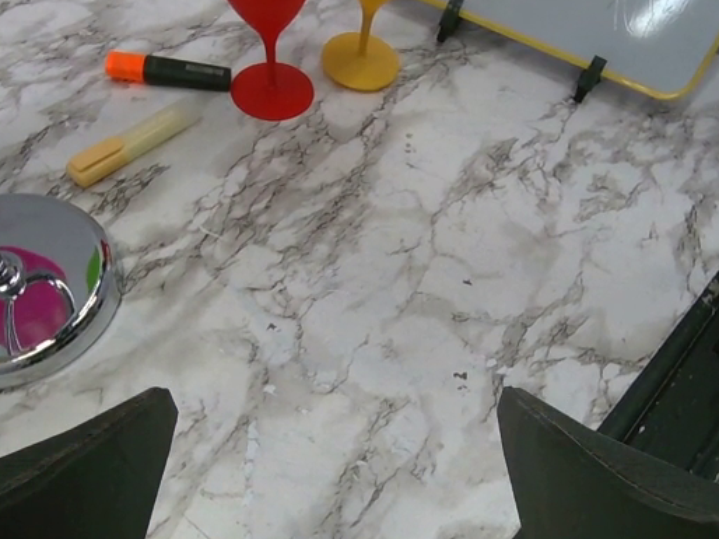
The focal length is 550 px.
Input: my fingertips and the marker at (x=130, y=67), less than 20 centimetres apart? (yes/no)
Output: No
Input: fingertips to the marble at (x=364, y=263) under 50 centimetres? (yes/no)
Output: Yes
